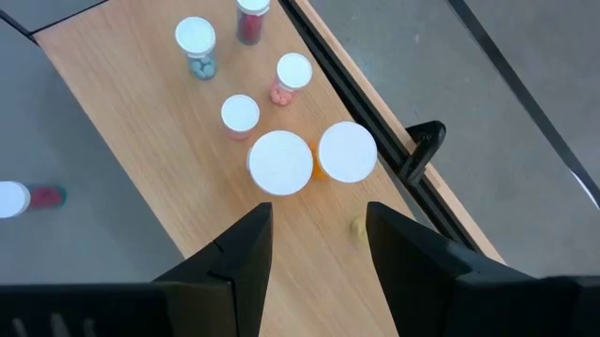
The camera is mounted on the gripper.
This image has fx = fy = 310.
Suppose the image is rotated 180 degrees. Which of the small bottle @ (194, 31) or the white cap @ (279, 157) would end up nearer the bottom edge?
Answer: The small bottle
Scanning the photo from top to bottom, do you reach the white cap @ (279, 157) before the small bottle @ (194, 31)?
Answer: No
